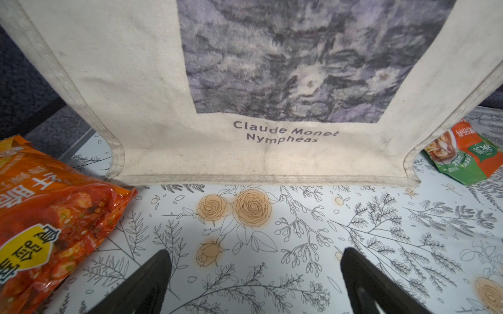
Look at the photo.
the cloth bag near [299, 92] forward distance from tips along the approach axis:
78 mm
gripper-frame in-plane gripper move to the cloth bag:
34 mm right and 68 mm up
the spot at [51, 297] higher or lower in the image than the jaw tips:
lower
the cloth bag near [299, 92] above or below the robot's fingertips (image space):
above
